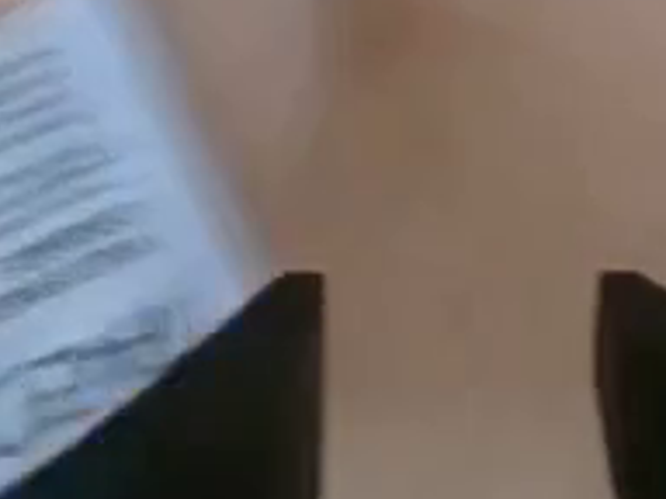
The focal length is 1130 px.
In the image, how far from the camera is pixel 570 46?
140 mm

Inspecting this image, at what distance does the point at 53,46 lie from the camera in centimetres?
14.0

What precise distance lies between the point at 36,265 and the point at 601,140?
0.241ft

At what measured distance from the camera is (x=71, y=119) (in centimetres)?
14.1

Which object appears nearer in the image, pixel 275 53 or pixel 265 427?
pixel 265 427

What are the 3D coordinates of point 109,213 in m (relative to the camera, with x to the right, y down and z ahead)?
(-0.028, -0.005, 0.143)

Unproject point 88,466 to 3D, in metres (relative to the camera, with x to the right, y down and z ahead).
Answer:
(-0.015, 0.013, 0.070)

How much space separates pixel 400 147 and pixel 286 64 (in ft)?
0.059

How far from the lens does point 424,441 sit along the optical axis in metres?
0.148

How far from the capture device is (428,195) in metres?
0.143

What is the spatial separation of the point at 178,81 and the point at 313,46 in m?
0.018

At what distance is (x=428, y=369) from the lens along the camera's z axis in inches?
5.78

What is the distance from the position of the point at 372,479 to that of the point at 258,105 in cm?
5.1

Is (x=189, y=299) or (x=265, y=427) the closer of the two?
(x=265, y=427)

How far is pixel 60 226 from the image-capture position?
143 millimetres

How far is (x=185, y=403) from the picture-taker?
0.079 metres

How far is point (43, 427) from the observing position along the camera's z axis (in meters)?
0.147

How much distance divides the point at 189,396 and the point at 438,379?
0.236 ft

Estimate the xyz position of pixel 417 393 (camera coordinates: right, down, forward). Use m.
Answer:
(0.011, 0.018, 0.147)
